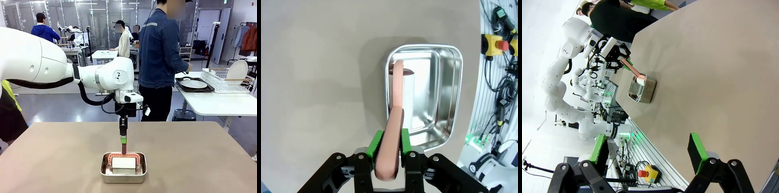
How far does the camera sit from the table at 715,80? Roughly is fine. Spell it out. thirty-four centimetres
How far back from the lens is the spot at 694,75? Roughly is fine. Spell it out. forty-two centimetres
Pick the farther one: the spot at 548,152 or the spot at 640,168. the spot at 548,152
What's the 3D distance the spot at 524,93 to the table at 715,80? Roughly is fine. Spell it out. five hundred three centimetres
